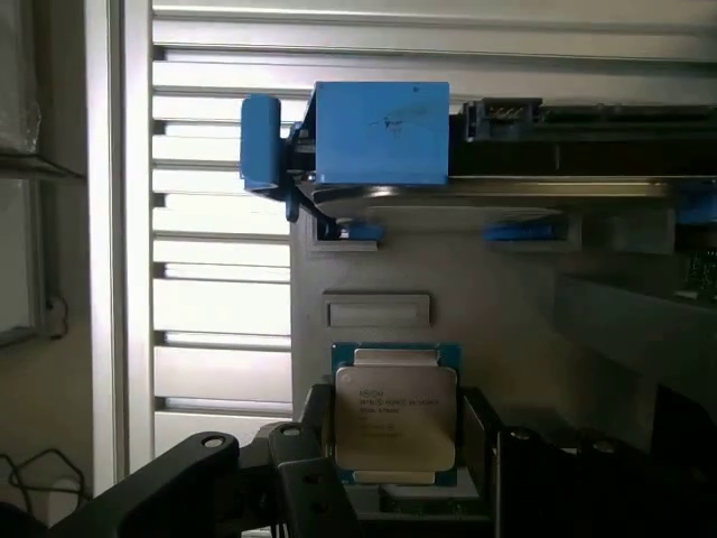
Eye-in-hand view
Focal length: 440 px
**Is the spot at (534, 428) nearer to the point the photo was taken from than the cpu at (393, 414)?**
no

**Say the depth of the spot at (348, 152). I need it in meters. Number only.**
0.085

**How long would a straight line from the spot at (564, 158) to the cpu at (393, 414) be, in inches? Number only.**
3.5

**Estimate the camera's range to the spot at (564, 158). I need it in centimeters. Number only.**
9.0

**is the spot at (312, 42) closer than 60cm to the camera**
yes

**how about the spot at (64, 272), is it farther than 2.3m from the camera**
no

